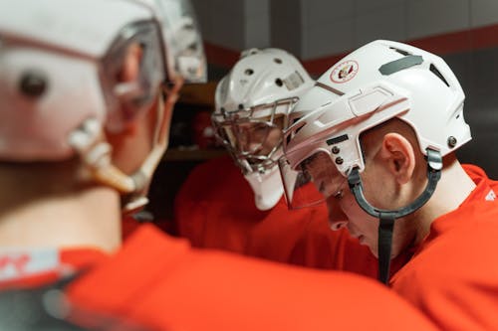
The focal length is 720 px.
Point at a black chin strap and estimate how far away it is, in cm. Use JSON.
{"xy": [394, 214], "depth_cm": 100.8}
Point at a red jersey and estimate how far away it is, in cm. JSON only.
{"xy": [262, 231], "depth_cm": 137.5}
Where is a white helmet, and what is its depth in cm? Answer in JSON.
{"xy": [370, 106], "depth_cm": 99.9}
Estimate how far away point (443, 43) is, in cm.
160.4
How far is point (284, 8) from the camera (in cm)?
186.4
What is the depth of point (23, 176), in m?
0.650
